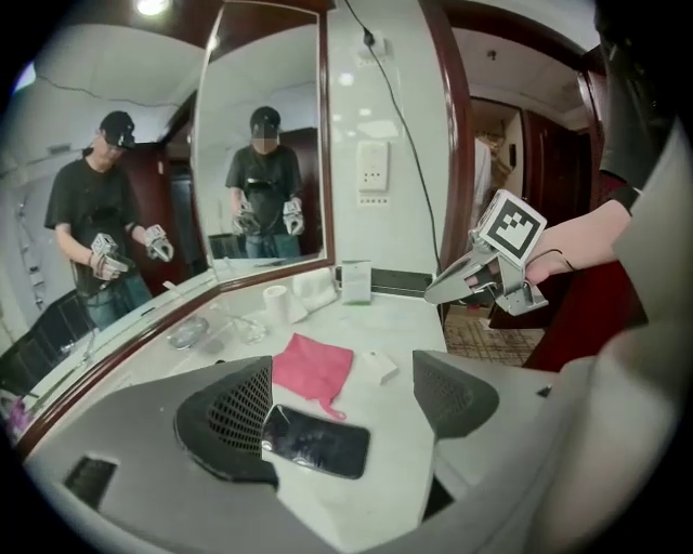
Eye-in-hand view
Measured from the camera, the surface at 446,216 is 16 inches away.
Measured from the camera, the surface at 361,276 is 20 inches away.
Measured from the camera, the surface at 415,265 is 20 inches away.
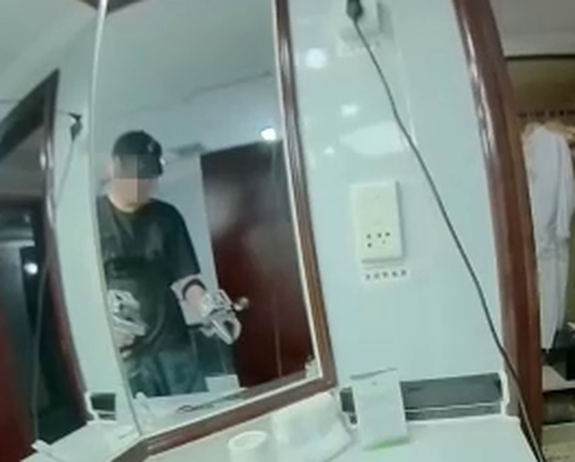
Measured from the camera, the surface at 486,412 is 20 inches away.
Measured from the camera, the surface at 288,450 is 20 inches away.
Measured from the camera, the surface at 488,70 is 22 inches away.
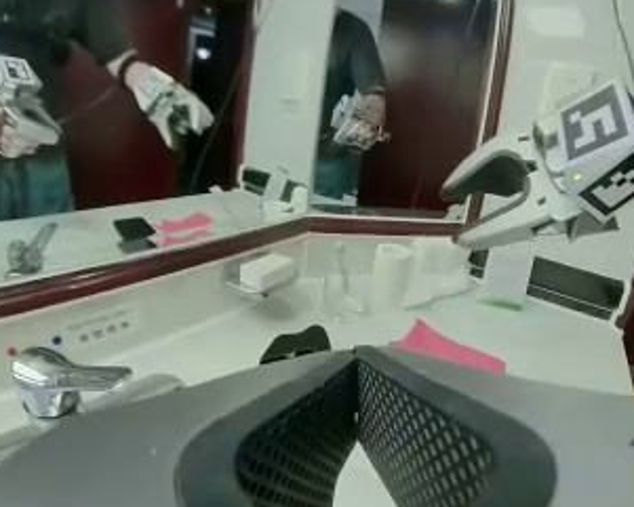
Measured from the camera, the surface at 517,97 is 20 inches away.
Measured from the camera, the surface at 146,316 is 16 inches away.
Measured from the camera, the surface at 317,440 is 4 inches away.
